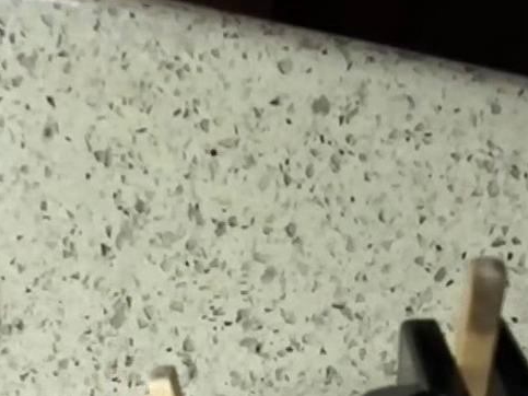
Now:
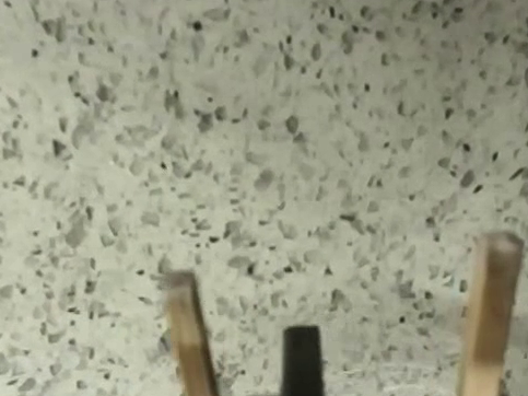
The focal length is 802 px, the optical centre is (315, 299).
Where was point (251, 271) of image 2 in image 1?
[259, 350]
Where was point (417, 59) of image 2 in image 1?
[394, 176]
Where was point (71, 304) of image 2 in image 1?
[114, 374]
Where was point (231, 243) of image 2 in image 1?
[242, 326]
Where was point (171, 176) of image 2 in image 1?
[193, 272]
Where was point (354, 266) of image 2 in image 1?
[345, 347]
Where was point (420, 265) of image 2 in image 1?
hidden
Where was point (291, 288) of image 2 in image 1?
[292, 364]
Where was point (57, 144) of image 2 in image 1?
[104, 247]
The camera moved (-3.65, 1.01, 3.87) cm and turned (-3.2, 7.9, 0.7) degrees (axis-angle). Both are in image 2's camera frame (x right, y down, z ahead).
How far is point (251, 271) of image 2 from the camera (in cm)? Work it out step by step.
Same point in image 1: (259, 350)
Lens distortion: small
With the camera's turn undone = (259, 350) rotated by (3.2, -7.9, -0.7) degrees = (147, 307)
Parallax in x = 147 - 251 = -104 px
Pixels from centre = 147 - 315 = -168 px
Depth = (focal length * move right - pixels from centre * move ahead) / parallax = (802 * (-3.65) - (-168) * 3.87) / (-104) = (-2927.3 - (-650.16)) / (-104) = -2277.14 / (-104) = 21.9 cm
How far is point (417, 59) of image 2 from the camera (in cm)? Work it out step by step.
Same point in image 1: (394, 176)
Lens distortion: small
With the camera's turn undone = (394, 176) rotated by (3.2, -7.9, -0.7) degrees = (282, 130)
Parallax in x = 282 - 417 = -135 px
Pixels from centre = 282 - 315 = -33 px
Depth = (focal length * move right - pixels from centre * move ahead) / parallax = (802 * (-3.65) - (-33) * 3.87) / (-135) = (-2927.3 - (-127.71)) / (-135) = -2799.59 / (-135) = 20.7 cm
